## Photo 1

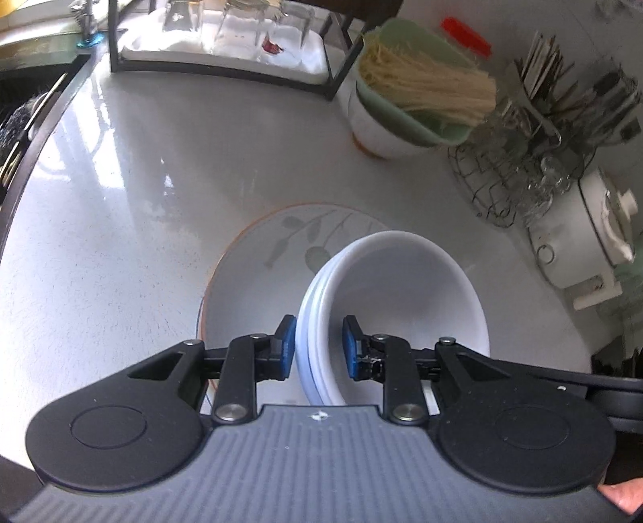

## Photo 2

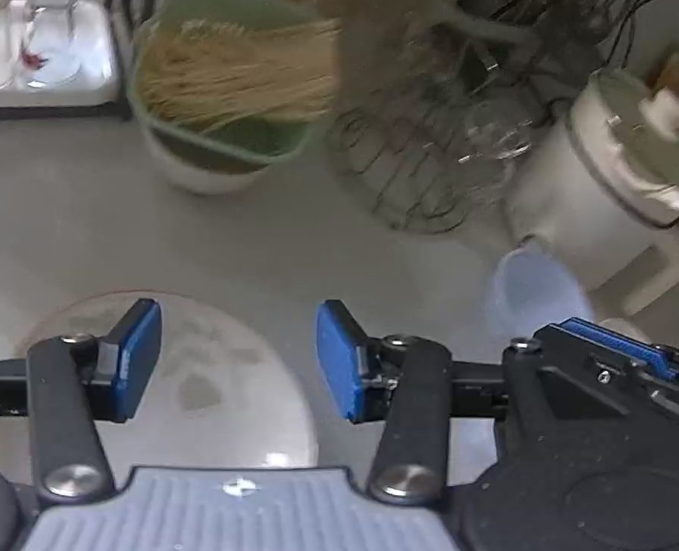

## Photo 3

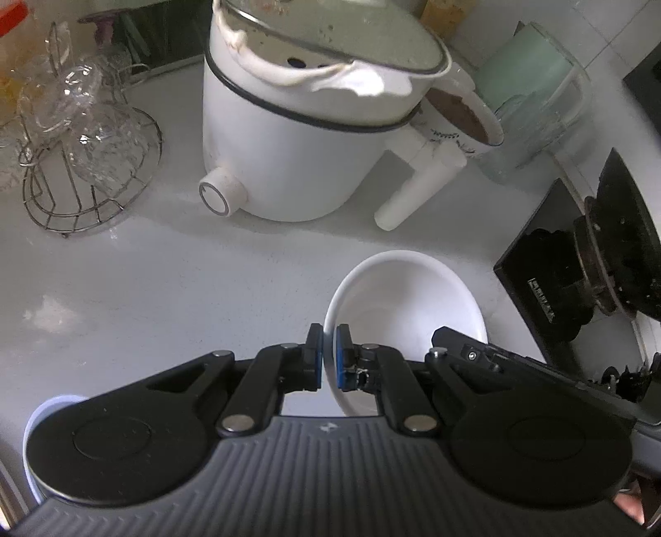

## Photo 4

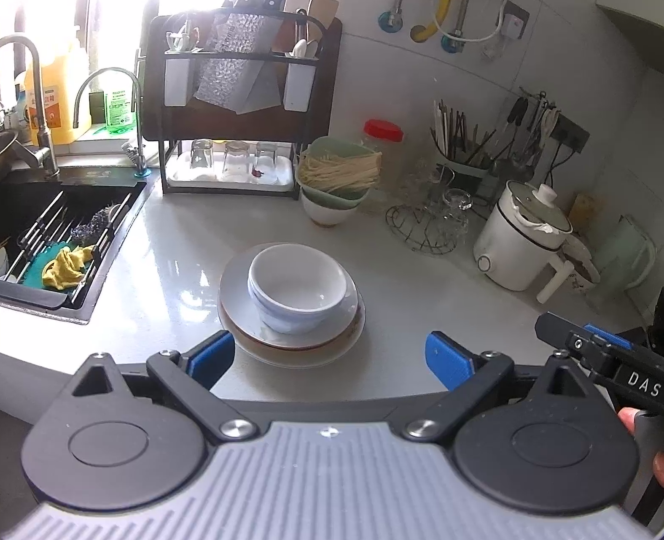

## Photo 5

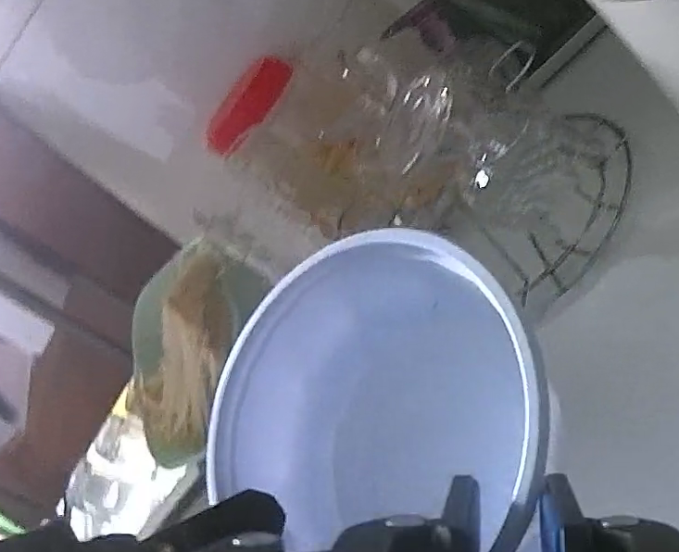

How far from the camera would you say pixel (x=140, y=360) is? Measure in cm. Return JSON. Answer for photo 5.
{"result_cm": 51}
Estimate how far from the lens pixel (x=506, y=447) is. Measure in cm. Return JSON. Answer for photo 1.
{"result_cm": 4}
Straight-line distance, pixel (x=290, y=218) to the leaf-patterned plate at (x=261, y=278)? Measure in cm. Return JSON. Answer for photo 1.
{"result_cm": 5}
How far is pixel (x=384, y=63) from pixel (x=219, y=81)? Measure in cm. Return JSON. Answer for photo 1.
{"result_cm": 19}
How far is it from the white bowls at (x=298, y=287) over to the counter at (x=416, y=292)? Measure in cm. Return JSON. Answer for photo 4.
{"result_cm": 22}
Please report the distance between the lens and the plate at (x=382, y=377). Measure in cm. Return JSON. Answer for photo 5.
{"result_cm": 19}
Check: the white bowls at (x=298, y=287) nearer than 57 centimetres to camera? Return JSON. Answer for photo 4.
{"result": true}
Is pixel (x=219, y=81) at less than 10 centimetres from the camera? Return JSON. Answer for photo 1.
{"result": false}
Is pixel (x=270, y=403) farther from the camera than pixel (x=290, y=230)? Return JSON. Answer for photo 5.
{"result": false}
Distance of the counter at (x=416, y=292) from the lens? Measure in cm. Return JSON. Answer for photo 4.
{"result_cm": 54}
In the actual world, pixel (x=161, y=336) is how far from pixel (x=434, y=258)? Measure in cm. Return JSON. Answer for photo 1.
{"result_cm": 19}
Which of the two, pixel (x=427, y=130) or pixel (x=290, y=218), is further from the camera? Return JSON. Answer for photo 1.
{"result": "pixel (x=427, y=130)"}
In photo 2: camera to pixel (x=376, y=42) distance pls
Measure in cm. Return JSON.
{"result_cm": 51}
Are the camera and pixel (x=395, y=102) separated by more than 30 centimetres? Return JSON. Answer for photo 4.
{"result": true}
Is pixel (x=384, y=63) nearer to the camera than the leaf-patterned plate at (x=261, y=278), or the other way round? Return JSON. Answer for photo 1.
{"result": "leaf-patterned plate at (x=261, y=278)"}
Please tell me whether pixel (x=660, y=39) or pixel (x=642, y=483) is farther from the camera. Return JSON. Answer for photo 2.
{"result": "pixel (x=660, y=39)"}
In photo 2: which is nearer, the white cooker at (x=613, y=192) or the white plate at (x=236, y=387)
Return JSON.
{"result": "white plate"}
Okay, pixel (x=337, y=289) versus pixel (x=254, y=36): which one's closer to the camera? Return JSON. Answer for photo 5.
{"result": "pixel (x=337, y=289)"}
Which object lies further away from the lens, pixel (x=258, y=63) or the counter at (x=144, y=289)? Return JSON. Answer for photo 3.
{"result": "counter at (x=144, y=289)"}
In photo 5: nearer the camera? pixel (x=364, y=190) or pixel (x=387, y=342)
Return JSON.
{"result": "pixel (x=387, y=342)"}
